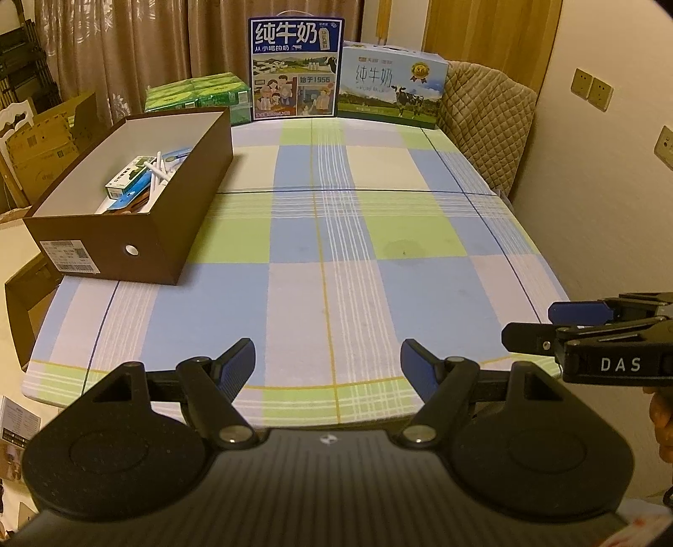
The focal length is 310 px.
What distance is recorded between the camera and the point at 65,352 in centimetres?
28.1

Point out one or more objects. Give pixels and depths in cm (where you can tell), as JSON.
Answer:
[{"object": "cream wall", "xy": [609, 176]}, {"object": "brown box", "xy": [139, 202], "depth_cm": 47.2}]

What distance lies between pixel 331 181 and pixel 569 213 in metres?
0.83

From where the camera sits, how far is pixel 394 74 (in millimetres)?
675

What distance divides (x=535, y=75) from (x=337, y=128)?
0.78 metres

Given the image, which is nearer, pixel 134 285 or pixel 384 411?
pixel 384 411

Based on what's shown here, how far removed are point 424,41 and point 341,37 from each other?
29.1cm

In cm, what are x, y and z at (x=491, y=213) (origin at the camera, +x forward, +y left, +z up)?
(53.8, -31.2, 10.1)

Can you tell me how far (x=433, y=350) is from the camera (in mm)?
338

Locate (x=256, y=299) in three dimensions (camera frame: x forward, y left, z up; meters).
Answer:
(0.372, 0.087, -0.040)

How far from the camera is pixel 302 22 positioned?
1.852 ft

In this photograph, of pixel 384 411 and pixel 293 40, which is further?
pixel 293 40

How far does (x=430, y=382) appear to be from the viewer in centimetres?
10.0

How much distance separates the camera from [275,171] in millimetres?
577

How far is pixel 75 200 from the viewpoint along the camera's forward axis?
0.40m

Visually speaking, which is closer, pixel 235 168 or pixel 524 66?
pixel 235 168

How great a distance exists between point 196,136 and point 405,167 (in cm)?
43.9

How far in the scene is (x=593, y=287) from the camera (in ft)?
2.37
